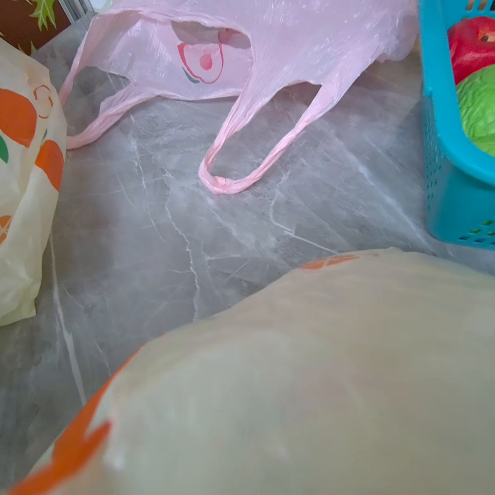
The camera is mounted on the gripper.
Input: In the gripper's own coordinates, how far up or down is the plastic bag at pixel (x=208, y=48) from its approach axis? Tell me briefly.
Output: 0.133 meters up.
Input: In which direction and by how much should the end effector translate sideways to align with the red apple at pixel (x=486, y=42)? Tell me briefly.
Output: Around 0.192 meters right.
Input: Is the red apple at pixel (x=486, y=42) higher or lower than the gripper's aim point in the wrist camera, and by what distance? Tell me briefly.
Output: 0.129 meters up.
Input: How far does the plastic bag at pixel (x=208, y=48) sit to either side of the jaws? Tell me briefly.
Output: Close to 0.062 meters left.
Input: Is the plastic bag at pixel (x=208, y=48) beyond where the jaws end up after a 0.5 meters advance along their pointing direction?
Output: no
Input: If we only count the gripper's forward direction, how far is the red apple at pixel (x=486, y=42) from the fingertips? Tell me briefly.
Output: Approx. 0.228 meters.
